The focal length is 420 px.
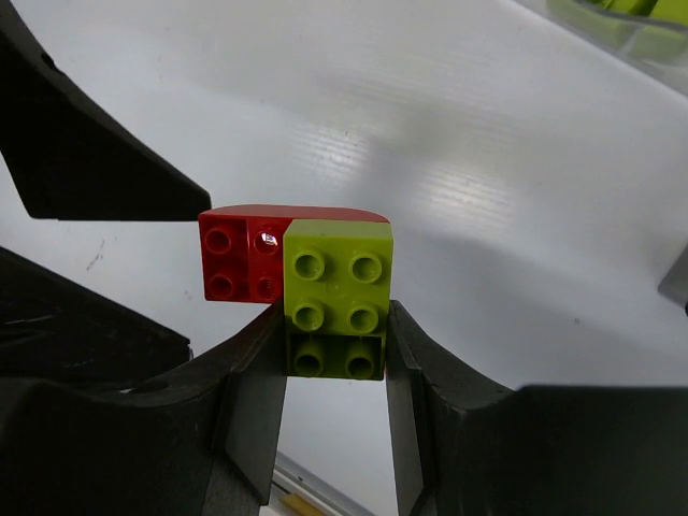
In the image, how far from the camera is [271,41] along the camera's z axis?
32.5 centimetres

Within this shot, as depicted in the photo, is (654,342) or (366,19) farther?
(366,19)

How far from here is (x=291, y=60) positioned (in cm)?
31.9

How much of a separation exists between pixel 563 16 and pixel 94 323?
11.24 inches

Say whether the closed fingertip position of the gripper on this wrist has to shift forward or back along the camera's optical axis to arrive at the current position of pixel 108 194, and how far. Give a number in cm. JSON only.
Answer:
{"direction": "forward", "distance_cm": 3.1}

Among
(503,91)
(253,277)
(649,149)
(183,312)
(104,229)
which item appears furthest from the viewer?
(104,229)

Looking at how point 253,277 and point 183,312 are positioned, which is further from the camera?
point 183,312

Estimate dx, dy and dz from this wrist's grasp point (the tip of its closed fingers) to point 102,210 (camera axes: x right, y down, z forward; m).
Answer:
(-0.104, -0.039, 0.034)

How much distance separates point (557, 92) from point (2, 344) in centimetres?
28.3

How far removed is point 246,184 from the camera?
0.342 meters

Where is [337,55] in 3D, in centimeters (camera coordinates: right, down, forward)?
(-1.2, -14.5, 30.5)

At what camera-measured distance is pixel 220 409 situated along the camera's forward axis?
0.070 metres

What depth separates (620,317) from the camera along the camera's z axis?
245 millimetres

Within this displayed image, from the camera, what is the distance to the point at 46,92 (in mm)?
155

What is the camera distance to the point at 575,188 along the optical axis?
0.251 m

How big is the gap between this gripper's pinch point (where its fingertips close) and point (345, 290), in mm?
27

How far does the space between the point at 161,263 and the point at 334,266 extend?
312 mm

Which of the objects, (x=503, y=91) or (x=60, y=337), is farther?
(x=503, y=91)

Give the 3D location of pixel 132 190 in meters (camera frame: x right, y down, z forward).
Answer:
(-0.095, -0.028, 0.181)

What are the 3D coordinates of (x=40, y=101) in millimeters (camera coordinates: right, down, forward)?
(-117, -57, 156)

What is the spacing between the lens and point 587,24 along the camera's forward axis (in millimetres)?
243

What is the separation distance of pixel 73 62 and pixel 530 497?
524mm

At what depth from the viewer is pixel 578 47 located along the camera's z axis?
9.67 inches

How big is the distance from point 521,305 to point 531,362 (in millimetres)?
37

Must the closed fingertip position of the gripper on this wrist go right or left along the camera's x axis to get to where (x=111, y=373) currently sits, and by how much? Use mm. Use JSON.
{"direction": "left", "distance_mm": 63}

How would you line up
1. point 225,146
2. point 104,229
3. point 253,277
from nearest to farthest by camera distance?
point 253,277 → point 225,146 → point 104,229

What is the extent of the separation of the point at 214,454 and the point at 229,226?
8.5 centimetres
